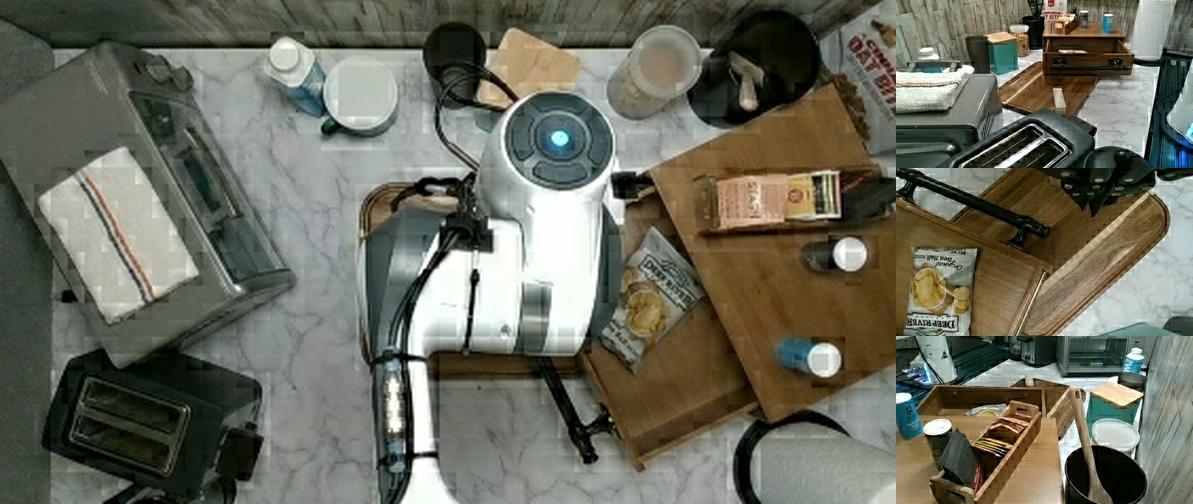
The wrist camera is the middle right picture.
distance camera to the point at (1104, 321) ... 0.418m
sensor-to-dark serving tray at (1113, 256) distance ... 0.424m
measured distance the point at (1009, 199) to the dark serving tray at (1113, 256) ... 0.241m
direct distance the point at (1138, 285)–the drawer at (1001, 284) ... 0.264m
distance from camera to the point at (1030, 219) ... 0.369m
camera depth of the point at (1119, 318) ... 0.417m
distance camera to the drawer at (1001, 284) ... 0.407m
the point at (918, 247) camera distance ... 0.386m
